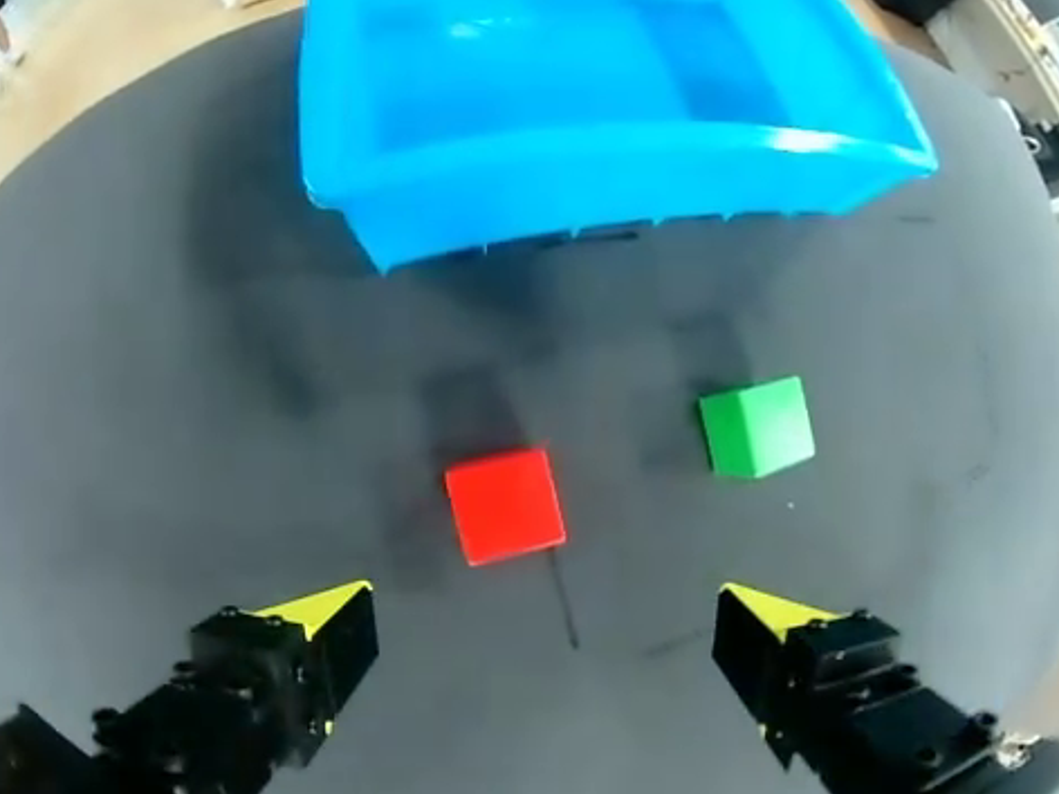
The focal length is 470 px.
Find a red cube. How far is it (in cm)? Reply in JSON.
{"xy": [503, 505], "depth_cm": 13.3}
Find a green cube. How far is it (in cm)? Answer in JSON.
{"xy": [759, 429], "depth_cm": 14.5}
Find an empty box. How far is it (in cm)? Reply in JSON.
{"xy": [481, 207], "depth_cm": 12.5}
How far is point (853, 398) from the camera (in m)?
0.18
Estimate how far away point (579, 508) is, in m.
0.16
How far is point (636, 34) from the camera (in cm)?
17.5
